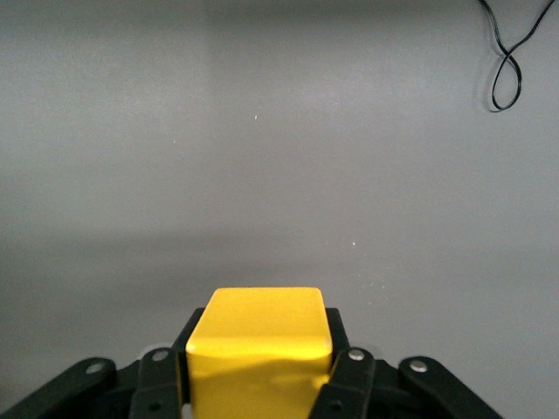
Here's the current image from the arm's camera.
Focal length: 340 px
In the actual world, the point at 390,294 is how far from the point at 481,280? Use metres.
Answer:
around 0.142 m
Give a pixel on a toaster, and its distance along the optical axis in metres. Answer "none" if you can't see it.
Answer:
none
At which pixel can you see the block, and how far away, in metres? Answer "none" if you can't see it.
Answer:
259,332, 0.120 m
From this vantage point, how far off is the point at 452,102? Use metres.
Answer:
around 0.465 m
